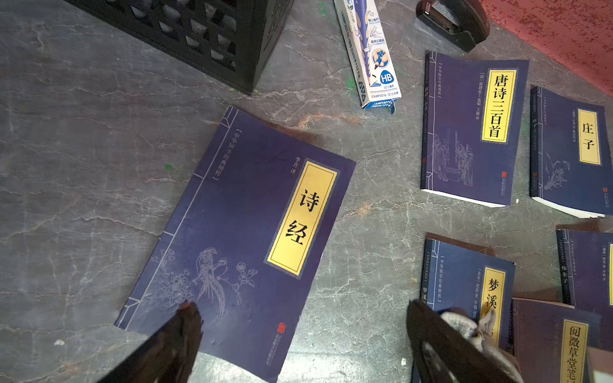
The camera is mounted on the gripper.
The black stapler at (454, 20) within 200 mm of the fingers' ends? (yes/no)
No.
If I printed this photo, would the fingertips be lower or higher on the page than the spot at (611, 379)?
Higher.
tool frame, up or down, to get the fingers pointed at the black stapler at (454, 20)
Up.
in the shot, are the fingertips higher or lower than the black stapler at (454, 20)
Lower.
